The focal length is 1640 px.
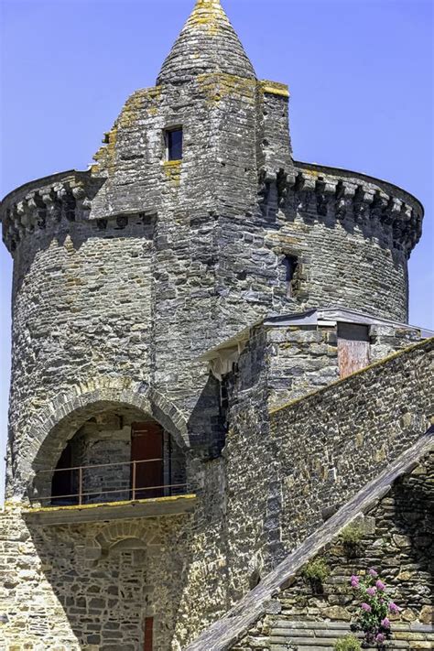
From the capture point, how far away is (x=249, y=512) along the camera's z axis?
27.1 m

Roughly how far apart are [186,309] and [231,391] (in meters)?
2.44

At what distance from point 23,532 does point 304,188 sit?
877cm

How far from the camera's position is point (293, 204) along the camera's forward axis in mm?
32594

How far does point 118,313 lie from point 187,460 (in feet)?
11.0

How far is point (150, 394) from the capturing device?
31203 mm

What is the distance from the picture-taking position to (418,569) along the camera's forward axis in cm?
1708

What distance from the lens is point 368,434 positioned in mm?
22312

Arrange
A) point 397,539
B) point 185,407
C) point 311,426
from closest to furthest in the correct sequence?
point 397,539 < point 311,426 < point 185,407

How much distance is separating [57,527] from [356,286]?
7.70m

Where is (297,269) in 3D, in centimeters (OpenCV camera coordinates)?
(158, -110, 3222)

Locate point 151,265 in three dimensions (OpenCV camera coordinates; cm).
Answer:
(-128, -118, 3194)

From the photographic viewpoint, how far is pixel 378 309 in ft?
110

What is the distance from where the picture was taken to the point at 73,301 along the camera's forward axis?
32438 millimetres

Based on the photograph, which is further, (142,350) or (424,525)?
(142,350)

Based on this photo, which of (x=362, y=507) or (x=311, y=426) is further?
(x=311, y=426)

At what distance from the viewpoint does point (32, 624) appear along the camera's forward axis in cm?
3148

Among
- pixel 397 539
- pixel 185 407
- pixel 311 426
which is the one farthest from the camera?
pixel 185 407

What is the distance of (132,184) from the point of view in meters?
32.4

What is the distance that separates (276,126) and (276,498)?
9.47 m

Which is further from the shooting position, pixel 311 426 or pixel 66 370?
pixel 66 370

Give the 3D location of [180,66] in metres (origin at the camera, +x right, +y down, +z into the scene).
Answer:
(-0.73, -5.20, 32.88)

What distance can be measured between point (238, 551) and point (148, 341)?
551 centimetres
